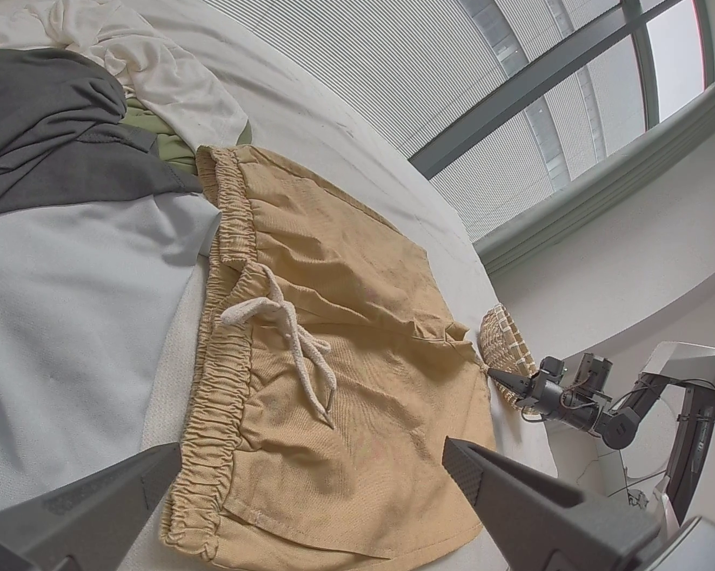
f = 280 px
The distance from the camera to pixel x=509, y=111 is 45.8in.
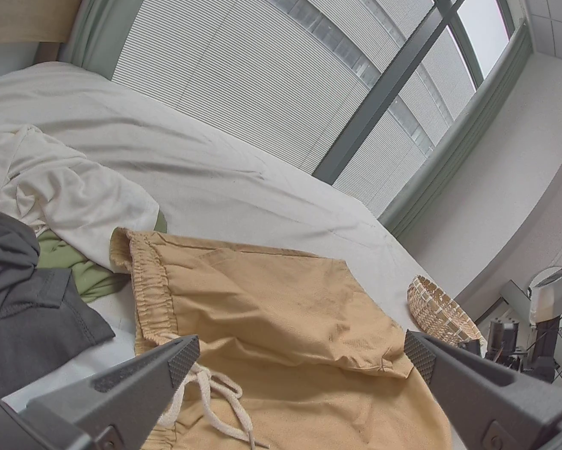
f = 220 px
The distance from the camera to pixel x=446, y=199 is 65.9in.
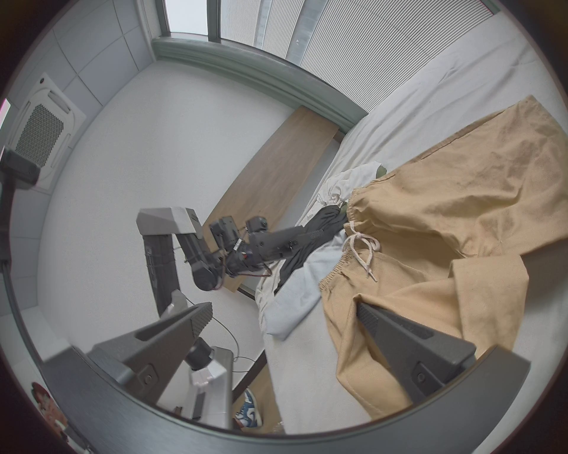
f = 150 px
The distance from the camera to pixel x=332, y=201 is 19.9in.
